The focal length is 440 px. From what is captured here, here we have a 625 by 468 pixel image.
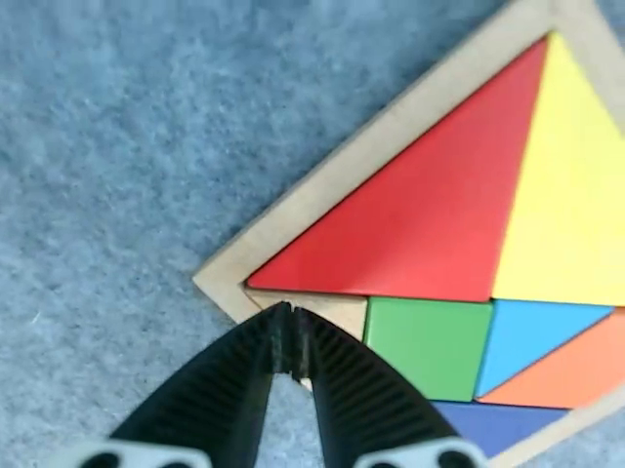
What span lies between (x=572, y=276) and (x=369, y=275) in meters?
0.06

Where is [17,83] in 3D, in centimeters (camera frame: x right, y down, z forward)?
(-7.8, -3.9, 11.2)

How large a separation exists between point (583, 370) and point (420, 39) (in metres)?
0.11

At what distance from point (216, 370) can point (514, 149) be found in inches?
3.45

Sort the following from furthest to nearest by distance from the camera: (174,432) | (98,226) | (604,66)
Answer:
(98,226), (604,66), (174,432)

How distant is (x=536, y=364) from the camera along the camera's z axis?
13.2 centimetres

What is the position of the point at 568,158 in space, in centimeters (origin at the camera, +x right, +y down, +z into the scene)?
(6.1, -1.9, 11.0)

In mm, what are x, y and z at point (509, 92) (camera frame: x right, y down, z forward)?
(44, -34, 104)

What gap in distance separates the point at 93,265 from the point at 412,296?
3.69 inches

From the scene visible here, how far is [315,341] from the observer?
4.26 inches

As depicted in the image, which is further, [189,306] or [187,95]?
[189,306]

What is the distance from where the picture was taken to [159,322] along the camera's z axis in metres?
0.14

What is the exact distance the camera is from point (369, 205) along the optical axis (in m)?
0.11

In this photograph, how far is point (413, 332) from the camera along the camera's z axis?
0.13 meters

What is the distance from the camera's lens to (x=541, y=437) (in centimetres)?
14.3

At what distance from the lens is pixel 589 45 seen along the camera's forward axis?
0.334 ft

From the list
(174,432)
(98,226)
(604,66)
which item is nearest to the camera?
(174,432)

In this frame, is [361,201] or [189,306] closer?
[361,201]

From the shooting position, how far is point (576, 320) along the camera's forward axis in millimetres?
127

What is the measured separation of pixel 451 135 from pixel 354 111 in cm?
2.6

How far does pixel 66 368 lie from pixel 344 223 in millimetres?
104

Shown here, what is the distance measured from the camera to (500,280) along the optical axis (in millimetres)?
122

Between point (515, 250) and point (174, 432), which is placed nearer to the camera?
point (174, 432)
